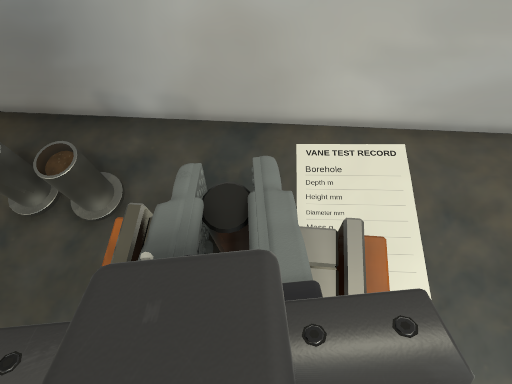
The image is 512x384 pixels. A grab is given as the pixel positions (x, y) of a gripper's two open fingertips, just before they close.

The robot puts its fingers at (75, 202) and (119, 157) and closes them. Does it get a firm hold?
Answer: No

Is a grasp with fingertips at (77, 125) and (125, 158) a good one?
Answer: No

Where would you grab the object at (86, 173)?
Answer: [[49, 196], [96, 154]]

